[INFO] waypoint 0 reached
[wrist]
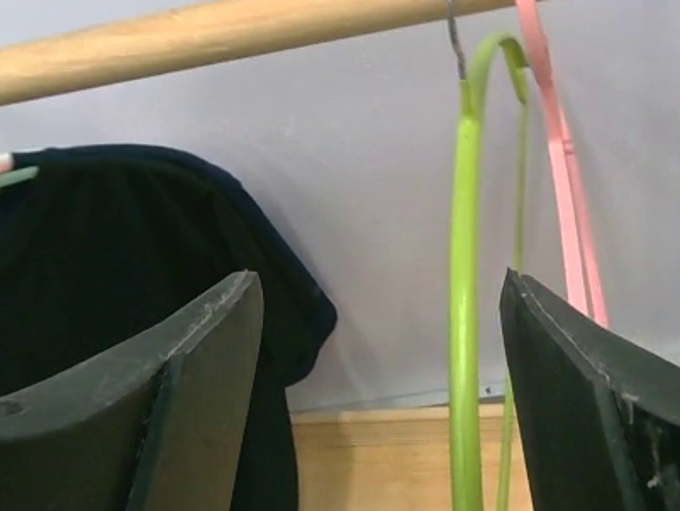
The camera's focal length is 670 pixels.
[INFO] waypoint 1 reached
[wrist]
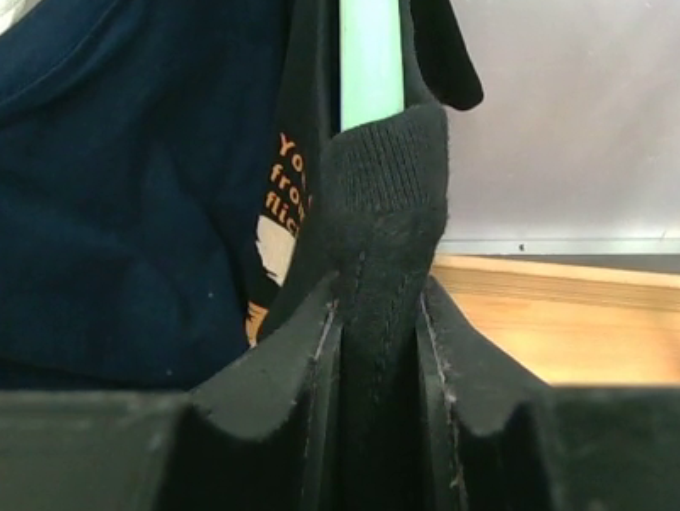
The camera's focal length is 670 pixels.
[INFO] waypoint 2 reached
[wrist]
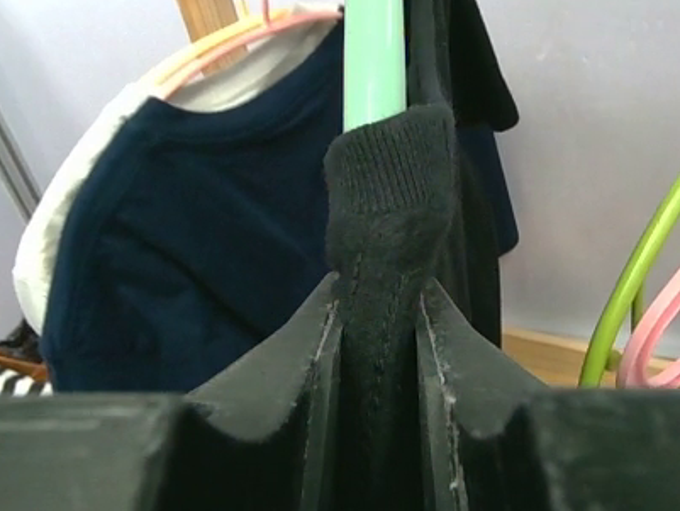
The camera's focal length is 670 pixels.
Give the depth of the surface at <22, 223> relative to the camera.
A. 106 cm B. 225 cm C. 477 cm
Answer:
A.
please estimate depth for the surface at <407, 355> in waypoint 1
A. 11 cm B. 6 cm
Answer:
A.
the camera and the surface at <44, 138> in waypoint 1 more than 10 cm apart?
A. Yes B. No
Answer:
A.
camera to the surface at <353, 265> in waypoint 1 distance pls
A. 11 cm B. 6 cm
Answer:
A.
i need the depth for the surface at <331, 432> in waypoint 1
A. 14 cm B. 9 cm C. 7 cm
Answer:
B.
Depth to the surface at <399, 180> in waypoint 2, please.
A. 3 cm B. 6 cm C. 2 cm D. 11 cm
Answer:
D.
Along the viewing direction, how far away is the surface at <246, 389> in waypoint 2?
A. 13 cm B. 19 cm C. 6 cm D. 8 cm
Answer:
D.
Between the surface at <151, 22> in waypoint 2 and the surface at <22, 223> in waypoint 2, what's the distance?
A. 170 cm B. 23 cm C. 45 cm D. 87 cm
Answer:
C.
